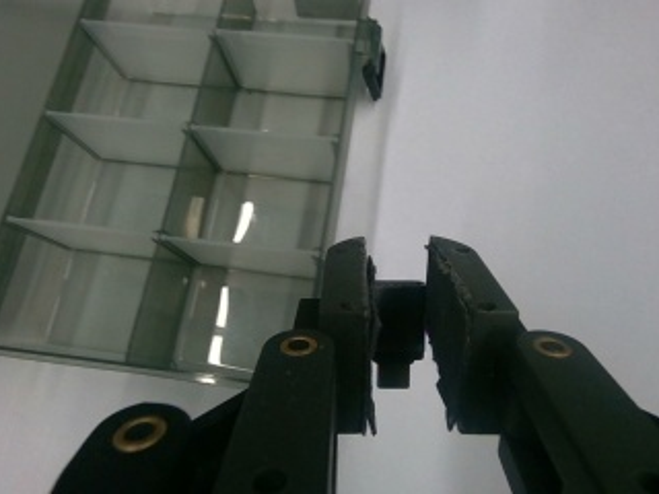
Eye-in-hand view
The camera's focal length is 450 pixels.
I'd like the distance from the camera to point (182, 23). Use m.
0.26 m
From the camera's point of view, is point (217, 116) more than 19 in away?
No
